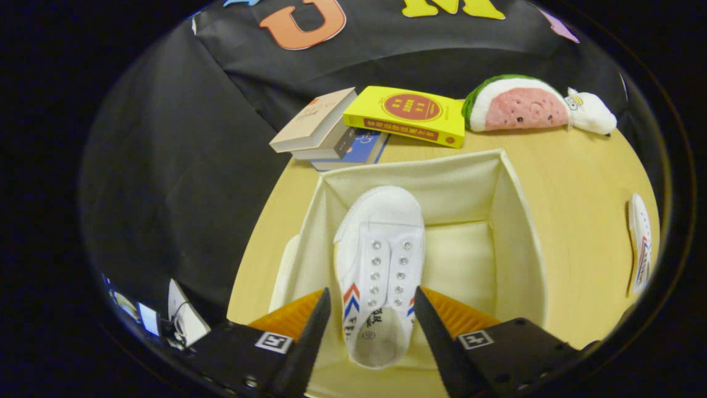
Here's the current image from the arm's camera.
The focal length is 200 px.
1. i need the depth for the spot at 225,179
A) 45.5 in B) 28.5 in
B
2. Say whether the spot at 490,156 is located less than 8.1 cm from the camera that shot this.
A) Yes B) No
B
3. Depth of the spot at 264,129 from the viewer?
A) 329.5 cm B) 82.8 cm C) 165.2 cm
B
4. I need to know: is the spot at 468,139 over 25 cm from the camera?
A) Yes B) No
A
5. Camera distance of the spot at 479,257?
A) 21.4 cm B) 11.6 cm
A
